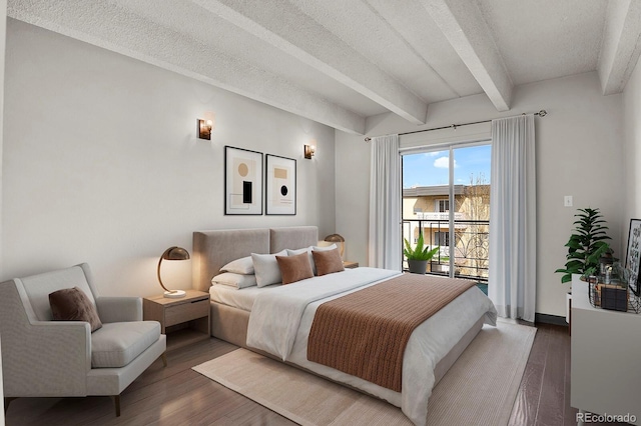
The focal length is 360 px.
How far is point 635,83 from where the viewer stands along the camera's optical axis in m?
3.06

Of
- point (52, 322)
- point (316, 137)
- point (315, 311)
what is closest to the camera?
point (52, 322)

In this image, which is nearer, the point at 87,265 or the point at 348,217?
the point at 87,265

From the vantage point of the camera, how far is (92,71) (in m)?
3.15

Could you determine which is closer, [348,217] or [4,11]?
[4,11]

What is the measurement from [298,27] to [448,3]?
1.10 m

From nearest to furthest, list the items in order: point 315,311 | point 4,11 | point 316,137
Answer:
point 4,11, point 315,311, point 316,137

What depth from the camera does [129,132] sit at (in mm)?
3400

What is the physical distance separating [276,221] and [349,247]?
1523mm

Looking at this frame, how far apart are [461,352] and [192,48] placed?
364cm

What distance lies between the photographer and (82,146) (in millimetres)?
3082

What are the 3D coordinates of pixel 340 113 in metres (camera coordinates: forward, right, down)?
(5.15, 0.28, -1.44)

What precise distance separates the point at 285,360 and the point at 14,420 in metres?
1.79

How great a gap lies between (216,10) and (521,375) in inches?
139

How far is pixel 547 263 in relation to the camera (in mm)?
4191

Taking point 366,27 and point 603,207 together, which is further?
point 603,207

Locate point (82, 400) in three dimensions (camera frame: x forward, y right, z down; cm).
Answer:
(254, -169, 133)

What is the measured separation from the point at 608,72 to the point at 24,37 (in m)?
4.93

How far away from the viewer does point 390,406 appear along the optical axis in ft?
8.06

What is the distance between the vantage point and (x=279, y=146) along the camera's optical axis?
499 cm

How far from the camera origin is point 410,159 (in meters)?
5.55

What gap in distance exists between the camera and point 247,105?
4.52 meters

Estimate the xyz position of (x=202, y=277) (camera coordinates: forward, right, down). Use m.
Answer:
(3.86, -1.27, 0.70)
